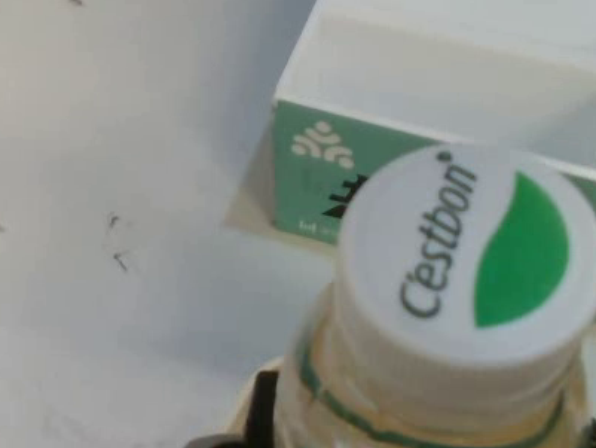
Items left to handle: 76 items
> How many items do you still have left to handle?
76 items
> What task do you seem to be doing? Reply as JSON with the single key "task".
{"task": "gripping or reaching for a bottle"}
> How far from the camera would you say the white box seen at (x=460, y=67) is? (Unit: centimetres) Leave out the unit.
31.4
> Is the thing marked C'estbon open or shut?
shut, cap on
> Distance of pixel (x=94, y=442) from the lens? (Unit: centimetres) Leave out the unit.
31.6
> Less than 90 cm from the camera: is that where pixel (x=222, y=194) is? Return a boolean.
true
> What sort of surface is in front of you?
a pale surface with dark marks
